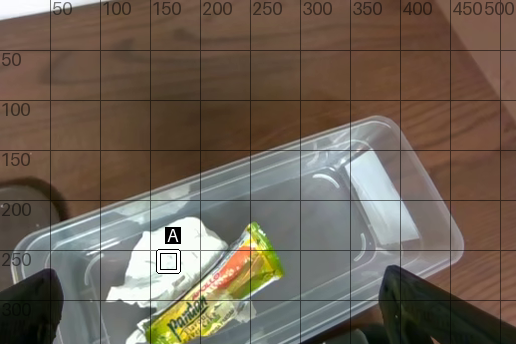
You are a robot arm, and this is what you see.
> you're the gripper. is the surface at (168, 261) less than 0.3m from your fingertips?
Yes.
